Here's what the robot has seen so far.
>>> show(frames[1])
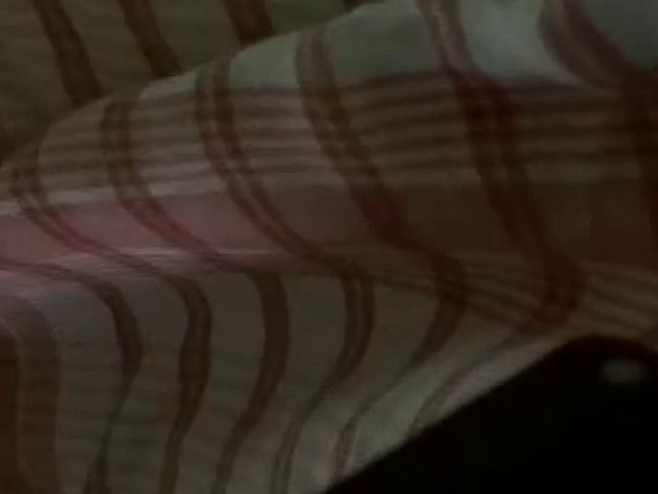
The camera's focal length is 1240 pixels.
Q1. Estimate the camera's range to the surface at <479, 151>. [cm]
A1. 21.1 cm

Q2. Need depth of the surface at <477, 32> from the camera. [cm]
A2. 20.3 cm

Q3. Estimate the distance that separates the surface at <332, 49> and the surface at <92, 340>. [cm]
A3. 14.4 cm

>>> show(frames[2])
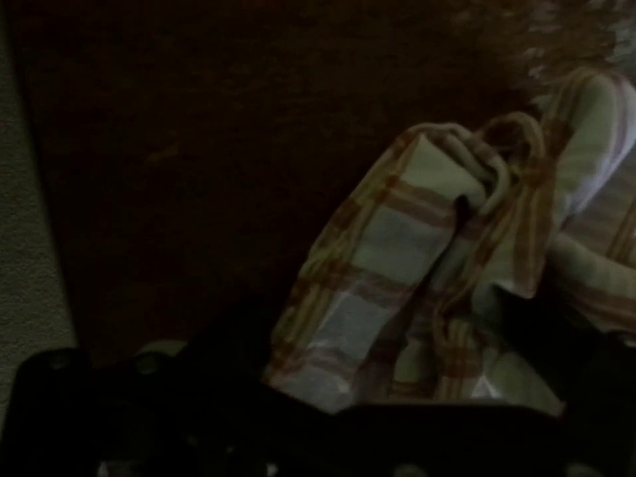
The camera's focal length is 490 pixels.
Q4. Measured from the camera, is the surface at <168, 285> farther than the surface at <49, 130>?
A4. Yes

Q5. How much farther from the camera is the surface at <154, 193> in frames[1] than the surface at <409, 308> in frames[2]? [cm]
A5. 10.9 cm

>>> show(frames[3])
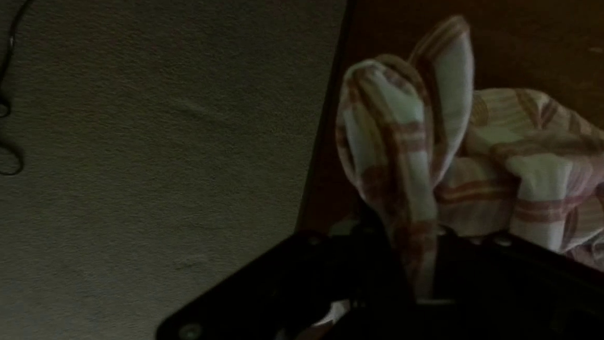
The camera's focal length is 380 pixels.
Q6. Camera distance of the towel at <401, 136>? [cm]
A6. 12.4 cm

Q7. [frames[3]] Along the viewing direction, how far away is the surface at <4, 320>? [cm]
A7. 126.1 cm

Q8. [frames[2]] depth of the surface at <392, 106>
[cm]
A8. 15.0 cm

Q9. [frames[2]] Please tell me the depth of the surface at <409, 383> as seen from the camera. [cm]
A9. 16.6 cm

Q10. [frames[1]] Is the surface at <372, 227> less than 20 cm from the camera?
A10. No

